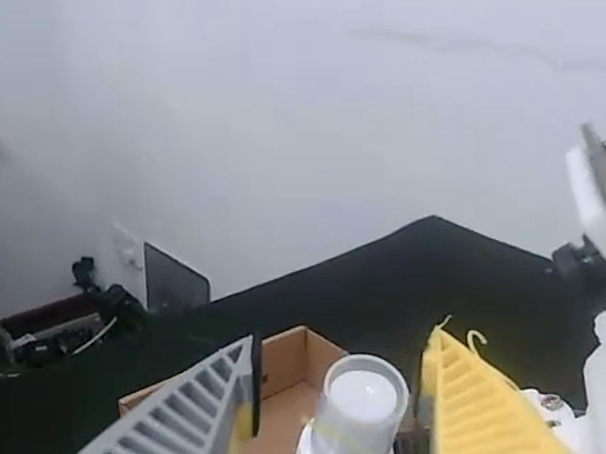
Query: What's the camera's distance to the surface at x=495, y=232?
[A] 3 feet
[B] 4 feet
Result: A
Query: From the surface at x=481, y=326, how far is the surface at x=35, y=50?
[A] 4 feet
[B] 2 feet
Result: A
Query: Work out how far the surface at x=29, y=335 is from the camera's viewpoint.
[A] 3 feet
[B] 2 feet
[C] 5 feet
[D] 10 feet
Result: C
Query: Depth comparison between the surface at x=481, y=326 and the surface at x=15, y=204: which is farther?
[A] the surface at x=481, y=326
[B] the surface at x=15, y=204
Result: B
